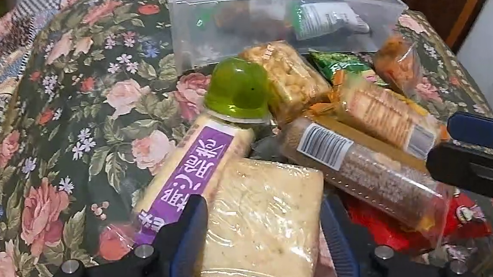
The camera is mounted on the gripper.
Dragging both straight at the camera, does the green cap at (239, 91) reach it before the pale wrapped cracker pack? no
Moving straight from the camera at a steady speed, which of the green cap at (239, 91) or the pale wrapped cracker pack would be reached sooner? the pale wrapped cracker pack
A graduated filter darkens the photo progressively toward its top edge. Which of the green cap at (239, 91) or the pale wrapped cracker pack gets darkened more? the green cap
